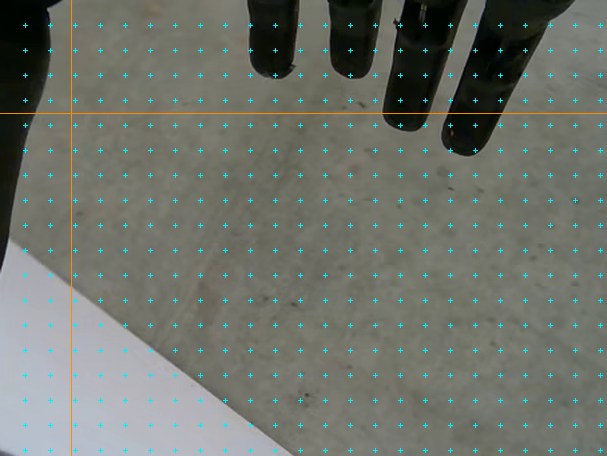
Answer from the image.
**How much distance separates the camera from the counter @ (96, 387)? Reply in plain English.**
The camera is separated from the counter @ (96, 387) by 58.2 cm.

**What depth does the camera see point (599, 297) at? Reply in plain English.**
The camera is separated from point (599, 297) by 59.9 cm.

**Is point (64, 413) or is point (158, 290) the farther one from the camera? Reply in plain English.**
Given point (64, 413) and point (158, 290), the farther one from the lens is point (158, 290).

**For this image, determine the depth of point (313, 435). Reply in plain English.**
The distance from the camera to point (313, 435) is 66.6 cm.

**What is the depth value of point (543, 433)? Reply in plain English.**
Relative to the camera, point (543, 433) sits at a depth of 60.8 cm.

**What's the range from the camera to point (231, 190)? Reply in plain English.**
Seen from the camera, point (231, 190) lies at a depth of 69.9 cm.

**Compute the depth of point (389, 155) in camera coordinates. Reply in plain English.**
In camera coordinates, point (389, 155) has a depth of 65.4 cm.

